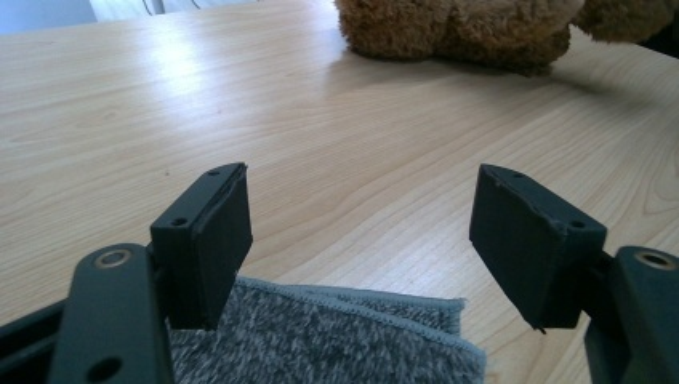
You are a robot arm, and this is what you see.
Input: Range to the grey cloth at (337, 340)?
Output: In this image, the depth of the grey cloth at (337, 340) is roughly 14.8 cm.
Input: Range to point (245, 365)?
Output: In this image, the depth of point (245, 365) is roughly 14.0 cm.
Input: Range to point (23, 218)?
Output: In this image, the depth of point (23, 218) is roughly 20.0 cm.
Input: Range to point (426, 284)?
Output: In this image, the depth of point (426, 284) is roughly 19.0 cm.
Input: Range to point (658, 180)?
Output: In this image, the depth of point (658, 180) is roughly 26.8 cm.
Input: Range to point (72, 146)?
Output: In this image, the depth of point (72, 146) is roughly 24.7 cm.
Input: distance point (72, 146) and the grey cloth at (337, 340)
Output: The distance separating point (72, 146) and the grey cloth at (337, 340) is roughly 23.5 cm.
Input: Compute the depth of point (295, 285) in camera coordinates.
Output: Seen from the camera, point (295, 285) lies at a depth of 16.7 cm.
